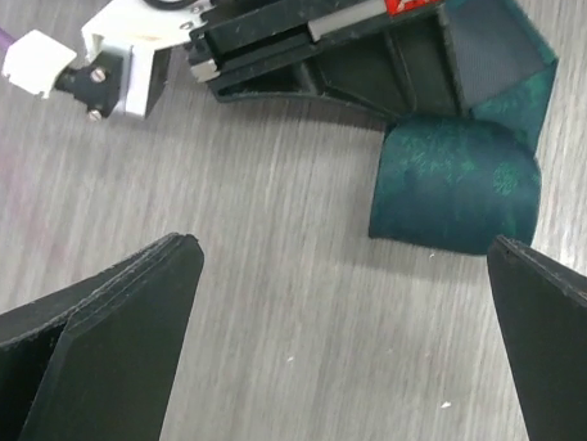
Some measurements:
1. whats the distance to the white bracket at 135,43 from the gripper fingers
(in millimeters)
121 millimeters
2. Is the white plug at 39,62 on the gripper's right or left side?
left
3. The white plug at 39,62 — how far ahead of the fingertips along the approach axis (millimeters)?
79 millimeters
